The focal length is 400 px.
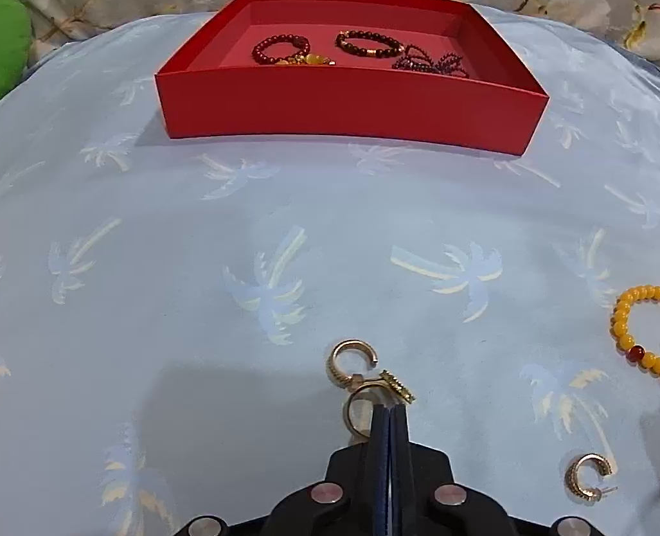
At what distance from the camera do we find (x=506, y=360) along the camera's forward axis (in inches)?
5.60

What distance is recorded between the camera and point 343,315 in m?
0.156

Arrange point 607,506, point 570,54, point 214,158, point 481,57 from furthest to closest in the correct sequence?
1. point 570,54
2. point 481,57
3. point 214,158
4. point 607,506

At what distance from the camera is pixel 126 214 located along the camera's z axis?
19.1cm

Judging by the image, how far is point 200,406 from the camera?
0.131 metres

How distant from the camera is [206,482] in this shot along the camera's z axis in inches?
4.49

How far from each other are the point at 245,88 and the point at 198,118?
0.039m

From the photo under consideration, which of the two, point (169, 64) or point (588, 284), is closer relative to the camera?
point (588, 284)

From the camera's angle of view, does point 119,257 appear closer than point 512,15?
Yes

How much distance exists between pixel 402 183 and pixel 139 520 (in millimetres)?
197

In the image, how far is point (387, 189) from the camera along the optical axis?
20.3cm

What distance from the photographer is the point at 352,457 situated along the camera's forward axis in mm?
90

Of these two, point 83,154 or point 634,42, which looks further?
point 634,42

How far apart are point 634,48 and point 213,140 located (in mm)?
692

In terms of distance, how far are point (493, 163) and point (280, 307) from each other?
16.3 centimetres

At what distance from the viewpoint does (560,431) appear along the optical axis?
12.2 centimetres

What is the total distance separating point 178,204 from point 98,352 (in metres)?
0.086

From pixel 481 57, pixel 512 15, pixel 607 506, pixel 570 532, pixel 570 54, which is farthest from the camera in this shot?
pixel 512 15

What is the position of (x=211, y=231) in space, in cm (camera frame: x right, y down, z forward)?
(-5.6, -1.8, 18.2)

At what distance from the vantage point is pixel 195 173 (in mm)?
211

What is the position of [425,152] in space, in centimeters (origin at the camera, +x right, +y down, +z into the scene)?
(5.6, -7.1, 22.9)

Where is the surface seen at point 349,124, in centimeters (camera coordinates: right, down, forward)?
(1.0, -8.9, 23.3)

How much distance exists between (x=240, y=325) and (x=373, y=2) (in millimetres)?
382
